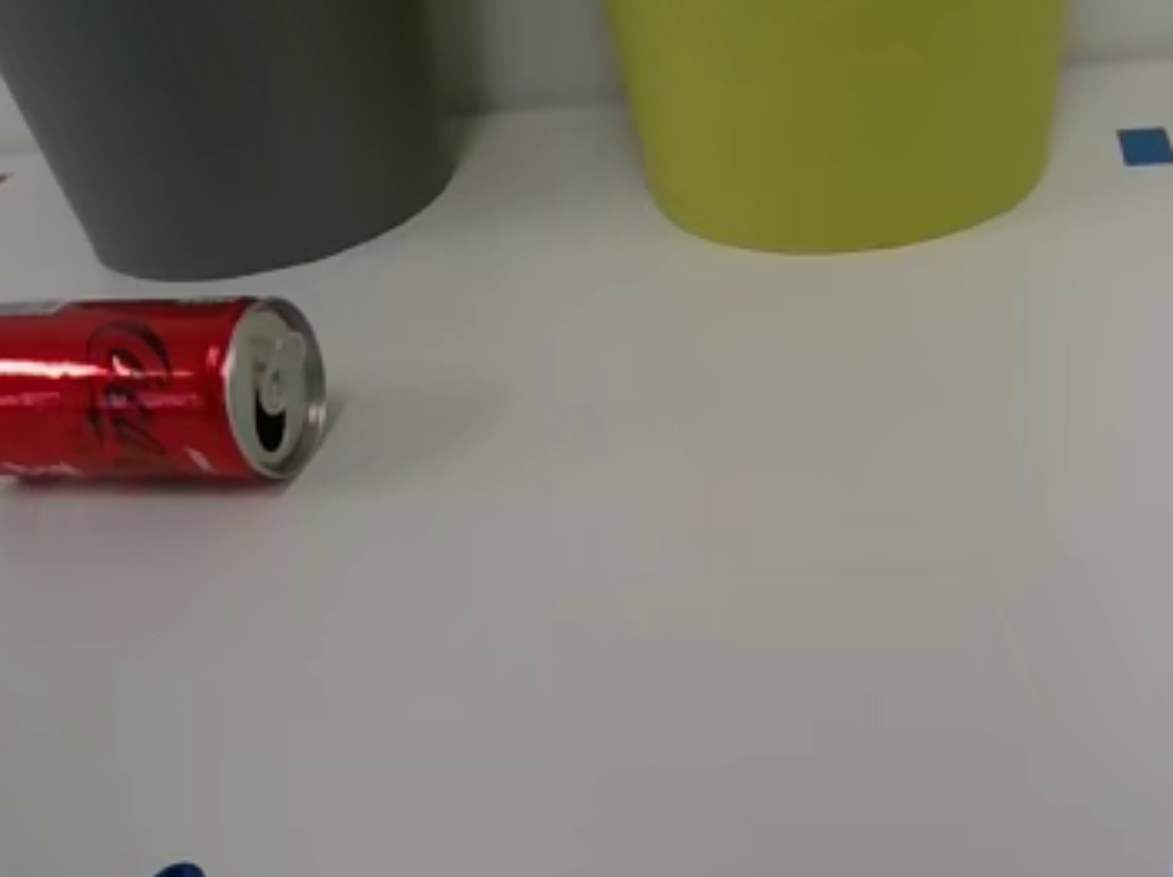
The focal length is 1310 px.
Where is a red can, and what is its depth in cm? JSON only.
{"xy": [224, 387], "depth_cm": 35.5}
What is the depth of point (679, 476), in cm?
36.4
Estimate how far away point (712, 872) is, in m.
0.254
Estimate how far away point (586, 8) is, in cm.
60.3
